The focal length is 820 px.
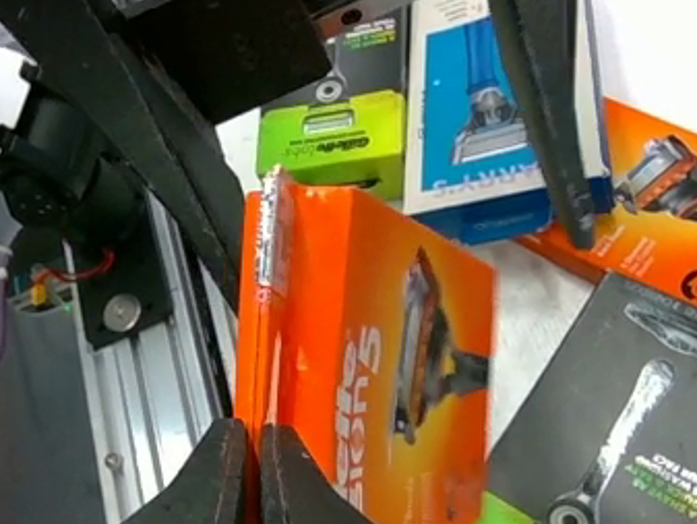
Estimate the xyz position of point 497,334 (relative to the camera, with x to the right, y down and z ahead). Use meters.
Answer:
(0.088, 0.044, 0.497)

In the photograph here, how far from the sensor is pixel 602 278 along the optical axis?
0.439m

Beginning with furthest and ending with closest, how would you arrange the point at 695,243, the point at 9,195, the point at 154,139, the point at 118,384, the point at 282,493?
the point at 118,384
the point at 9,195
the point at 695,243
the point at 154,139
the point at 282,493

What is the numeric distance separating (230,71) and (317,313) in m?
0.092

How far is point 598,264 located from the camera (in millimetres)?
473

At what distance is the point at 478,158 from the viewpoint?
1.602 ft

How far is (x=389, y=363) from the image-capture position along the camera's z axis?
19.2cm

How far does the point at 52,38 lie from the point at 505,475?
314mm

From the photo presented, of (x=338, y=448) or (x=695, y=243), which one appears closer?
(x=338, y=448)

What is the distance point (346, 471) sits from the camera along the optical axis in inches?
6.67

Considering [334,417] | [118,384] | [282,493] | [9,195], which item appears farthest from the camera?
[118,384]

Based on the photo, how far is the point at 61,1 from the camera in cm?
16.8

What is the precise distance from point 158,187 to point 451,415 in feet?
0.393

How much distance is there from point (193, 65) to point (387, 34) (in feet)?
1.158

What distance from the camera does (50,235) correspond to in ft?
2.048

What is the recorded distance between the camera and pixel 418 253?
8.37 inches

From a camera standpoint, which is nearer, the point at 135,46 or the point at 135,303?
the point at 135,46

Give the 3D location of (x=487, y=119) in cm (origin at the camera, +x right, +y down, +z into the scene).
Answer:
(8.1, -8.4, 50.2)

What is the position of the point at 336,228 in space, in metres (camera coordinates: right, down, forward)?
(-0.003, -0.007, 0.166)

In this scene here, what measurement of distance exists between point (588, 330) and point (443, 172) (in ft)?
0.417

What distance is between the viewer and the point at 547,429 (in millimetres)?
411

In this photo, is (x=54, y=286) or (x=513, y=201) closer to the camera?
(x=513, y=201)

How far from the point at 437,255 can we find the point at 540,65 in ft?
0.227
